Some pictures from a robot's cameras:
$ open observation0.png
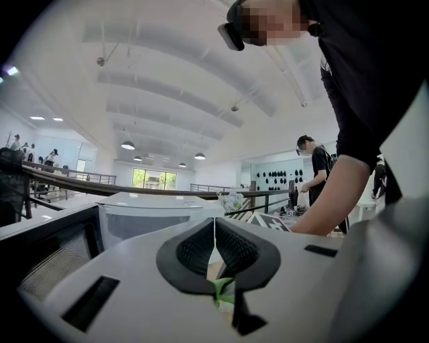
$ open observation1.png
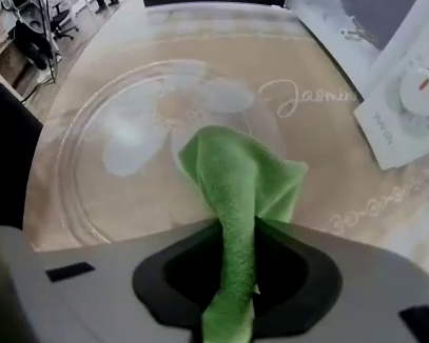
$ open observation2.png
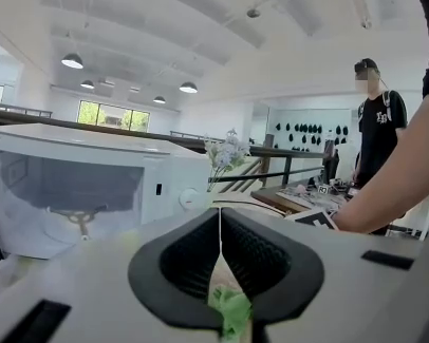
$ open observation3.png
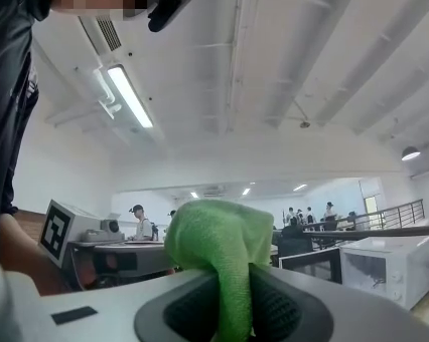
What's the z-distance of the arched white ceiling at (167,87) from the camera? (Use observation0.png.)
Estimated at 2.32 meters.

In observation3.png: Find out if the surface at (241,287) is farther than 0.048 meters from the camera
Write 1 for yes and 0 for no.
1

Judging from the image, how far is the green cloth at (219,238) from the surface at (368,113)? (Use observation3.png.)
About 4.92 meters.

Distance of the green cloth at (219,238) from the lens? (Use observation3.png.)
Roughly 0.09 meters.

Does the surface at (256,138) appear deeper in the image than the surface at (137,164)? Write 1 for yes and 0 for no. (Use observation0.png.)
0

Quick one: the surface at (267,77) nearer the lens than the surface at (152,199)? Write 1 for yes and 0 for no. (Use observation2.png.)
0

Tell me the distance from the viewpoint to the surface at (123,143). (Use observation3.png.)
About 3.58 meters from the camera.

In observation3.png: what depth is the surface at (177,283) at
Its depth is about 0.07 meters.

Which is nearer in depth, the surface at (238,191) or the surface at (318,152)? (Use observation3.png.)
It's the surface at (318,152).

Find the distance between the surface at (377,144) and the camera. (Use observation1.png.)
It's roughly 0.11 meters from the lens.

